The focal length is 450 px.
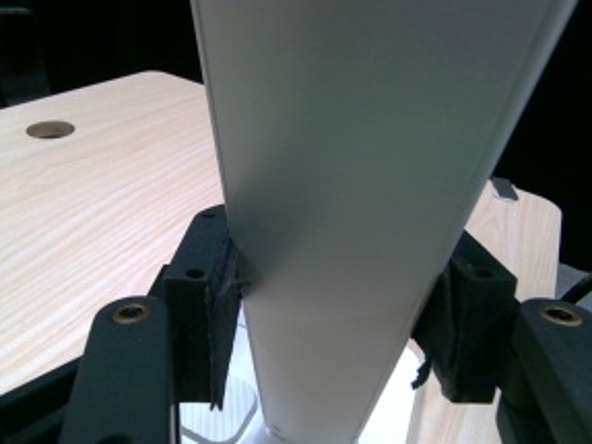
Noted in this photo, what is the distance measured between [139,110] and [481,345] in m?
0.562

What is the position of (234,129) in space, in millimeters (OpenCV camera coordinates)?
(-10, -14, 68)

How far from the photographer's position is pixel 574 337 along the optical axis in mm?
67

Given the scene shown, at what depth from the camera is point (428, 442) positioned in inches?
9.62

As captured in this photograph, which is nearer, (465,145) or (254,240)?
(465,145)

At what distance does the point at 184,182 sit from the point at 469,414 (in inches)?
12.24

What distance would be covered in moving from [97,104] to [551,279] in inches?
21.32

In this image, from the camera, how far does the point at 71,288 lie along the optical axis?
300 millimetres

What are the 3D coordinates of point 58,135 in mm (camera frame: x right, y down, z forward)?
(-259, -94, 478)

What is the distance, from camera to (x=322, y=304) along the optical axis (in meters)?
0.094

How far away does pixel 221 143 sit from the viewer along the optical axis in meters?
0.072

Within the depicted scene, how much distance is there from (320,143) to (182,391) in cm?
5.1

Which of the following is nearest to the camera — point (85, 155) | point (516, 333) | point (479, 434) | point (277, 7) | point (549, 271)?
point (277, 7)

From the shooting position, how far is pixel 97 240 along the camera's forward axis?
0.345 m

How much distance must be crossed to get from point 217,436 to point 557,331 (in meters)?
0.188

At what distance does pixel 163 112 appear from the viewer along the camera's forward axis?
22.37 inches

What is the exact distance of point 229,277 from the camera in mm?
88

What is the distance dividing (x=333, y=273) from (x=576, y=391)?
42 millimetres

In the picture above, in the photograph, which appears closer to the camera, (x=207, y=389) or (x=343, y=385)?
(x=207, y=389)

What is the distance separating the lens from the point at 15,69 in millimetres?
2085

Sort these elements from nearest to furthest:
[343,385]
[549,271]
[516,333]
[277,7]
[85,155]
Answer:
[277,7] → [516,333] → [343,385] → [549,271] → [85,155]

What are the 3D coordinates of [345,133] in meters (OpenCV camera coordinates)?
(0.007, -0.012, 0.062)
